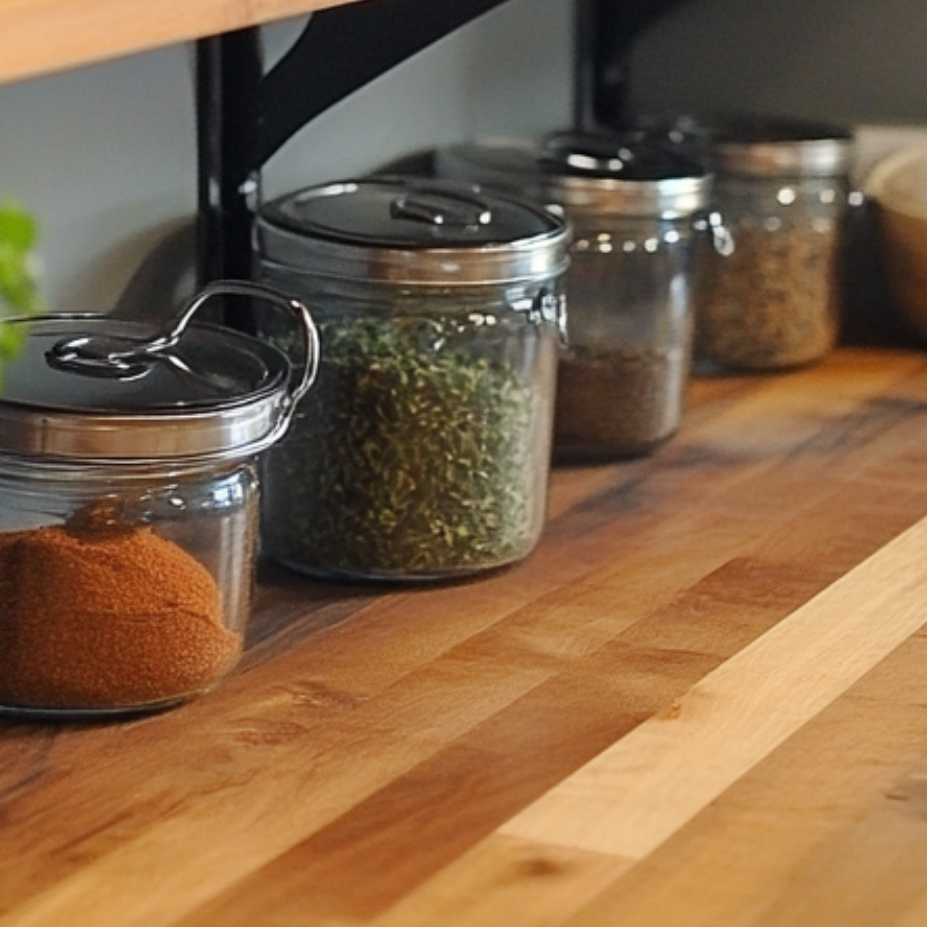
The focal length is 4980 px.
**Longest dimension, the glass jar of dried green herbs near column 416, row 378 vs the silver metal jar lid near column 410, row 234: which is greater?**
glass jar of dried green herbs

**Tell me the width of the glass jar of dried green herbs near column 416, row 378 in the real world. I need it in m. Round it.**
0.1

